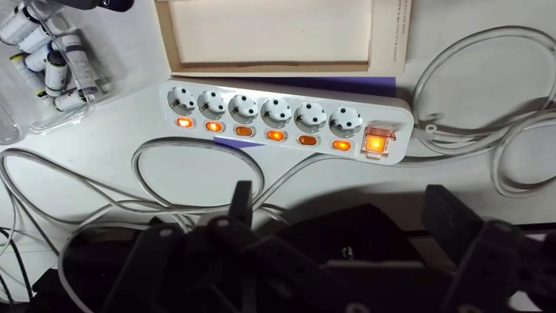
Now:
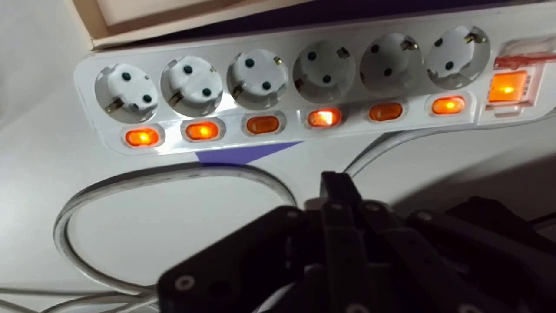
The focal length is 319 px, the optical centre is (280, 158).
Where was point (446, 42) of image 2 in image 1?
[346, 112]
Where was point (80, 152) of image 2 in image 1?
[154, 120]
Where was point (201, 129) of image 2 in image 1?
[213, 126]
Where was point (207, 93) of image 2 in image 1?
[221, 107]
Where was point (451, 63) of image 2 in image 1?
[349, 123]
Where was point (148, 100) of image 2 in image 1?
[192, 104]
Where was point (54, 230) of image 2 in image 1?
[132, 157]
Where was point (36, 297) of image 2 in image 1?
[115, 193]
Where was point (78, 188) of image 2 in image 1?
[149, 138]
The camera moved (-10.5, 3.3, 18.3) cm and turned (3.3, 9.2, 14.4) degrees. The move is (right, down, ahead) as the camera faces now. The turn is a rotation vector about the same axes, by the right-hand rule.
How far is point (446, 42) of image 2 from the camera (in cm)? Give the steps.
In image 1: (346, 112)
Lens distortion: small
Without the rotation = (346, 112) rotated by (-3.3, -9.2, -14.4) degrees = (283, 123)
Disparity in x = 283 - 446 = -163 px
Pixels from centre = 283 - 280 = 3 px
Depth = (focal length * move right - pixels from centre * move ahead) / disparity = (319 * (-10.5) - 3 * 18.3) / (-163) = (-3349.5 - 54.9) / (-163) = -3404.4 / (-163) = 20.9 cm
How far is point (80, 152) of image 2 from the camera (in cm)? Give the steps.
In image 1: (154, 120)
Lens distortion: small
Without the rotation = (154, 120) rotated by (-3.3, -9.2, -14.4) degrees = (87, 178)
Disparity in y = 178 - 152 = 26 px
Pixels from centre = 178 - 158 = 20 px
Depth = (focal length * move down - pixels from centre * move ahead) / disparity = (319 * 3.3 - 20 * 18.3) / 26 = (1052.7 - 366) / 26 = 686.7 / 26 = 26.4 cm
